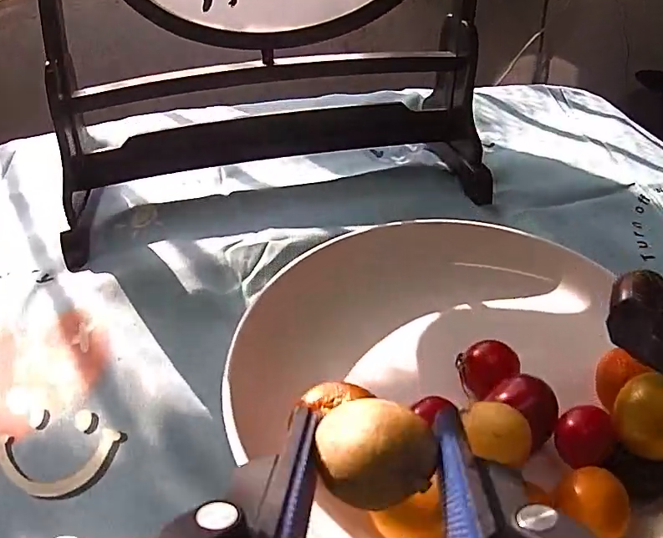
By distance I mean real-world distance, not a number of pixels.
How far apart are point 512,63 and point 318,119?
794 mm

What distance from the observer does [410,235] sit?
337 mm

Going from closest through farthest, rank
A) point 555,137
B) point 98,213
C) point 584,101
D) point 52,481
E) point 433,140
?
1. point 52,481
2. point 98,213
3. point 433,140
4. point 555,137
5. point 584,101

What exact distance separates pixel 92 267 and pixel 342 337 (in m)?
0.199

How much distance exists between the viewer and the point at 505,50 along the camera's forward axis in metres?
1.016

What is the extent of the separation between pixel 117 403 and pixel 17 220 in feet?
0.843

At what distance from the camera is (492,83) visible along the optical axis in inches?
41.15

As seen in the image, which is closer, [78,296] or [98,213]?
[78,296]

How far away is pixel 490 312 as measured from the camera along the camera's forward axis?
31.6 cm

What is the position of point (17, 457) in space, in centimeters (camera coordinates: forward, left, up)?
(22.7, 17.2, -9.9)

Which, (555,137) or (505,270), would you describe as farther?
(555,137)

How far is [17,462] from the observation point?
225 millimetres

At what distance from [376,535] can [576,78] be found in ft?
3.991

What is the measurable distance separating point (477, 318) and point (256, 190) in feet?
0.728

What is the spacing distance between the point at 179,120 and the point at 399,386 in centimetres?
38.8

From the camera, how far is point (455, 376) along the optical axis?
0.903 ft

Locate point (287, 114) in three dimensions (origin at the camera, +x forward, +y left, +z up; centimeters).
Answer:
(42.6, 3.9, 13.3)

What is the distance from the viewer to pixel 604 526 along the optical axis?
17.0 cm

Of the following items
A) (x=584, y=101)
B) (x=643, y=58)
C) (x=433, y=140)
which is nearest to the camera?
(x=433, y=140)

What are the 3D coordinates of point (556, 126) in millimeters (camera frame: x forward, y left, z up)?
(545, -260, 170)

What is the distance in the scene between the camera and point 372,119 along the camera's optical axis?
44.4 cm

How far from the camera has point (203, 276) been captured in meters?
0.339

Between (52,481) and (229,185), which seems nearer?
(52,481)
